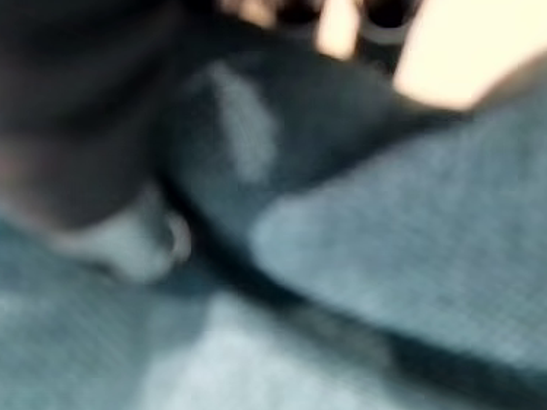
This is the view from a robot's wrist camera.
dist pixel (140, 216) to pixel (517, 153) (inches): 3
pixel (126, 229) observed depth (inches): 3
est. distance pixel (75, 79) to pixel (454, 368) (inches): 3
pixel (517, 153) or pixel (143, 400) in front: pixel (517, 153)
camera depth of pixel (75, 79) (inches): 2
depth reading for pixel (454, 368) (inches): 4
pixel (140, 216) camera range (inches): 3
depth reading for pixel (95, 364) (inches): 4
